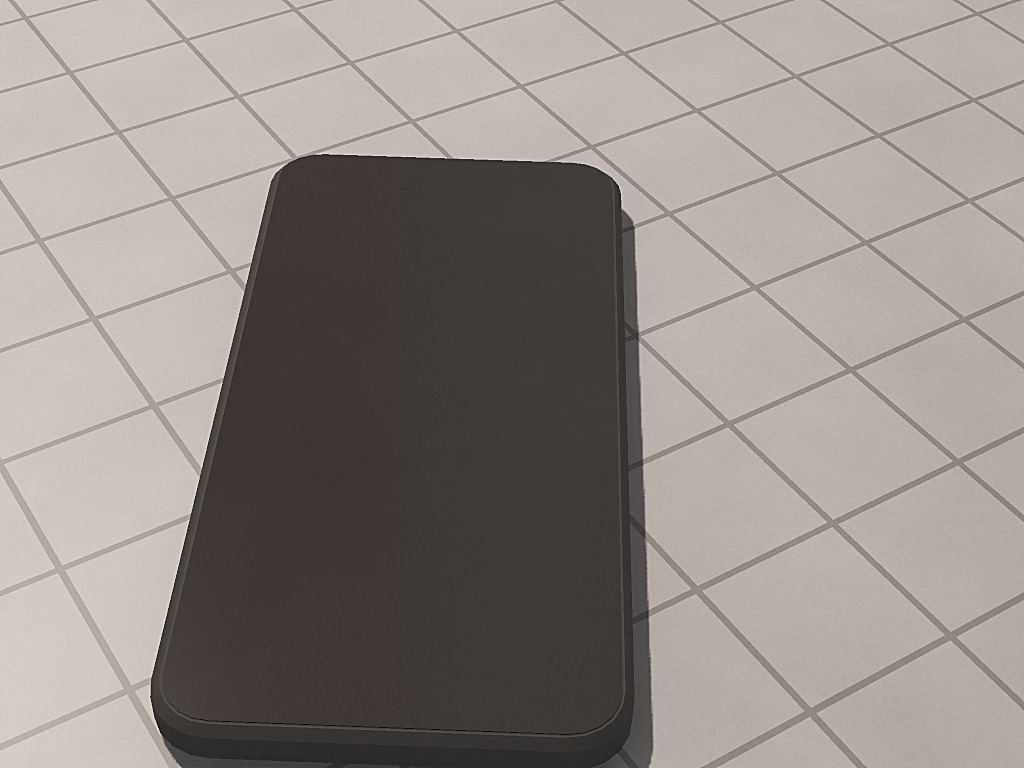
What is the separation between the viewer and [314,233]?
34.4cm

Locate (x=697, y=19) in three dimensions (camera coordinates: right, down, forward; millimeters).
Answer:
(47, -92, 428)

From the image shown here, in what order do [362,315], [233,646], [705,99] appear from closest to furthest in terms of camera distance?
[233,646] < [362,315] < [705,99]

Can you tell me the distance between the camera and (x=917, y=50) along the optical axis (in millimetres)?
419

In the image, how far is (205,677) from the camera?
25.9 centimetres

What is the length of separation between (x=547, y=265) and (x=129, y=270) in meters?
0.086

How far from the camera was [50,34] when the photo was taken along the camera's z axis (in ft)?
1.366

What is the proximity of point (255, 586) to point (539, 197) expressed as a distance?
0.118 meters

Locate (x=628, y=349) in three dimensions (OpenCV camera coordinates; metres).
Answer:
(0.023, -0.007, 0.332)

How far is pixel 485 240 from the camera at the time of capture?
344mm

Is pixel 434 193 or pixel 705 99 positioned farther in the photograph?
pixel 705 99

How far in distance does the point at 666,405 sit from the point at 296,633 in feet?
0.295

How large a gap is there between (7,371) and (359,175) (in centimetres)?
8.5

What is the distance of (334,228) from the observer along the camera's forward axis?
34.6 cm

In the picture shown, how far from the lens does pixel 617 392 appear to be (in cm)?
31.0

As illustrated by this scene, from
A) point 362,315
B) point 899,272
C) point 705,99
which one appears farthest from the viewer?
point 705,99

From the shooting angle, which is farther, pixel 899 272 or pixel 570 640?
pixel 899 272

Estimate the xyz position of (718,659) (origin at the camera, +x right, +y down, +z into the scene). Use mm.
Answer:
(33, 45, 274)

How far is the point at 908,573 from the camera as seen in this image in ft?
0.949

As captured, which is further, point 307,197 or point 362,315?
point 307,197

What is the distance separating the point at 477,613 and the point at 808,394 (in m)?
0.088

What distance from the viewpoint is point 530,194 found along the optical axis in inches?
14.01
